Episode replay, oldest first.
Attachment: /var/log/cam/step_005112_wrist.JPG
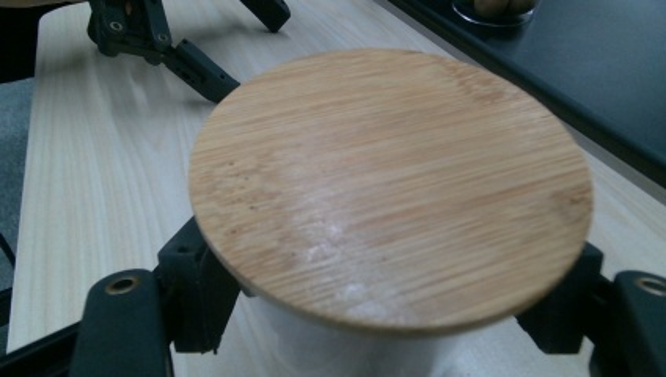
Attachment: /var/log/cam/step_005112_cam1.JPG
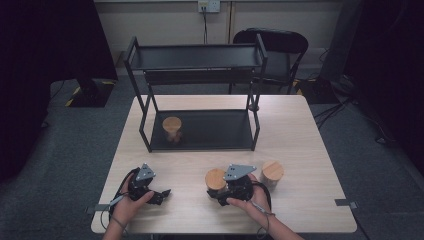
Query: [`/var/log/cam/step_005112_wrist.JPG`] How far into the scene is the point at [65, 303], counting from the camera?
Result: 5.9 in
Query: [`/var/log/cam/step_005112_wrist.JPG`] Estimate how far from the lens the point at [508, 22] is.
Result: 11.0 in
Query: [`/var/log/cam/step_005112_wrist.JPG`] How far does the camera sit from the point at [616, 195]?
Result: 7.0 in
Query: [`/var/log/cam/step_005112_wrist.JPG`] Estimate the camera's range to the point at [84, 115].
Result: 9.4 in
